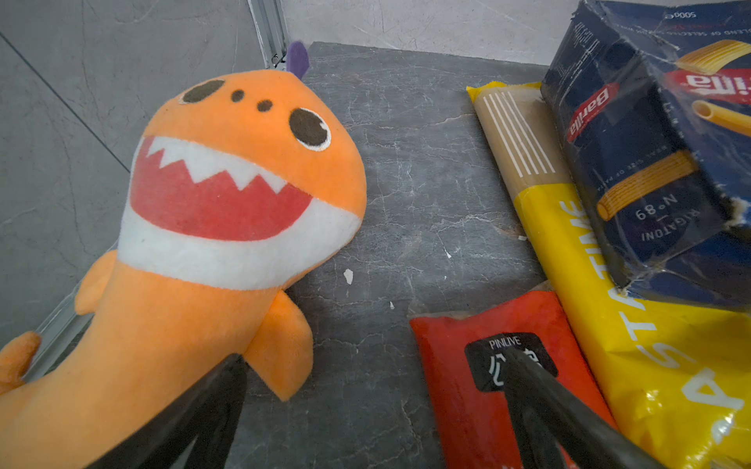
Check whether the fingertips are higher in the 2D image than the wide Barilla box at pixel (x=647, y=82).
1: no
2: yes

1

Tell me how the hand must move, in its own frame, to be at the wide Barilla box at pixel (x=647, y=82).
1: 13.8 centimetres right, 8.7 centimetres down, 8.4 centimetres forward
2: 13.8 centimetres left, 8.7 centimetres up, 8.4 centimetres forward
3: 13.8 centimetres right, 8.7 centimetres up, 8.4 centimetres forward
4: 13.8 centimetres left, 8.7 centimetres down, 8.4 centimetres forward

3

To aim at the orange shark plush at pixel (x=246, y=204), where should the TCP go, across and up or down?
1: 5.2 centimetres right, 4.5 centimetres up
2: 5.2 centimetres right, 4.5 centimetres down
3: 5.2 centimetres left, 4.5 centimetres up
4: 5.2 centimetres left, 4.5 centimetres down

3

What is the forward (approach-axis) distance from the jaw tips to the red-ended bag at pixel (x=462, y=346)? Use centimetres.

2.8 centimetres

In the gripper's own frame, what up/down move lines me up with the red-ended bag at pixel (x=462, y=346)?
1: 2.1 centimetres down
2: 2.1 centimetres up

1

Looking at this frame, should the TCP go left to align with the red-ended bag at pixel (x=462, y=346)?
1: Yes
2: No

2

